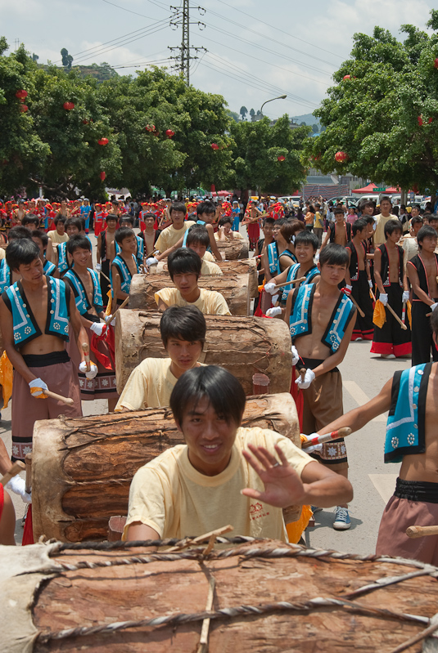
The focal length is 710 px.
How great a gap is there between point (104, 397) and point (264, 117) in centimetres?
4752

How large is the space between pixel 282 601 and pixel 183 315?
6.39 ft

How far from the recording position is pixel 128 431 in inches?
125

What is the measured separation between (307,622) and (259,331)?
3.29 metres

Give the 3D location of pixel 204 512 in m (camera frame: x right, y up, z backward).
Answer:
(-0.05, -0.61, -2.33)

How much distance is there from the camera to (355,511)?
5.04 metres

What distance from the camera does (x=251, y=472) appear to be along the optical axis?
7.86 feet

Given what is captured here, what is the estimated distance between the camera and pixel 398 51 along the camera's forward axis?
22.8 metres

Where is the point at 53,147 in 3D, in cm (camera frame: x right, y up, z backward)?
(-693, 751, -2956)

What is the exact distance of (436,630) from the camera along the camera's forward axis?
165 centimetres

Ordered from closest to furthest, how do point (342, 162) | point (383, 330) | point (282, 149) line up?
point (383, 330)
point (342, 162)
point (282, 149)

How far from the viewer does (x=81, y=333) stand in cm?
514

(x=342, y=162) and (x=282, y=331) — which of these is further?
(x=342, y=162)

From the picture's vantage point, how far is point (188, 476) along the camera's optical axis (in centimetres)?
236

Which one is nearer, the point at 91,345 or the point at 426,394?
the point at 426,394

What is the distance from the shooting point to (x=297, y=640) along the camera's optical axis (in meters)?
1.63

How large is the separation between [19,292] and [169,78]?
40.8m

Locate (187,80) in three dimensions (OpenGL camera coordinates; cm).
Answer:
(-223, 1768, -5066)

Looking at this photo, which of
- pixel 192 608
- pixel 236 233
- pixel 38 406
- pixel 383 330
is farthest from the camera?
pixel 236 233

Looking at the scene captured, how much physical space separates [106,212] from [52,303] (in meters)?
17.2

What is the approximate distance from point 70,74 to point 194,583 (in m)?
35.3

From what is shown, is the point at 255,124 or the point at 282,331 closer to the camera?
the point at 282,331

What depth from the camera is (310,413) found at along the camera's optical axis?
500 cm
